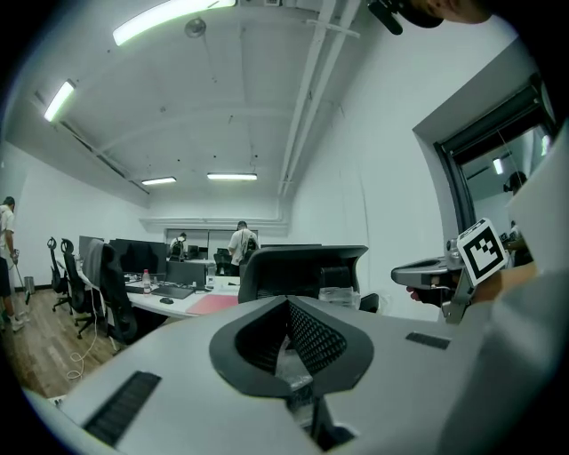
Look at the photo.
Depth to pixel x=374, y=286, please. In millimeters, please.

851 mm

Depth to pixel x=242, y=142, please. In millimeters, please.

2655 mm

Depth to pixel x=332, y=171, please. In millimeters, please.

1579 mm

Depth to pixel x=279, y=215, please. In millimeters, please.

4324 mm

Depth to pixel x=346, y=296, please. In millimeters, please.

217 mm

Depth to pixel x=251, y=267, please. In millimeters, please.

277 mm

